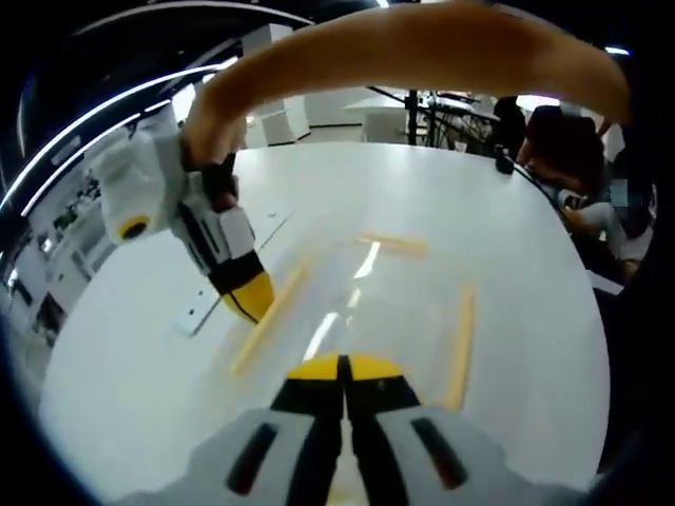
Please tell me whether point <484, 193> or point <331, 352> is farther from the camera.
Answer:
Point <484, 193>.
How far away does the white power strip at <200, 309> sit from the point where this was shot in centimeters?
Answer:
25.7 cm.
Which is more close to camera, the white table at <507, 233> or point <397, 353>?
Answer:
Point <397, 353>.
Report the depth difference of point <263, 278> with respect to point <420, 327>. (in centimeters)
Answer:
-6.0 cm.
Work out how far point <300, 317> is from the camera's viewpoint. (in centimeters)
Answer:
24.1 cm.
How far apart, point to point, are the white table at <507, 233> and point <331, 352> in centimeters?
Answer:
33.4 cm.
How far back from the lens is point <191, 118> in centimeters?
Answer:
11.1 cm.
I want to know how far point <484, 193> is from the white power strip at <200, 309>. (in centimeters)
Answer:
56.7 cm.
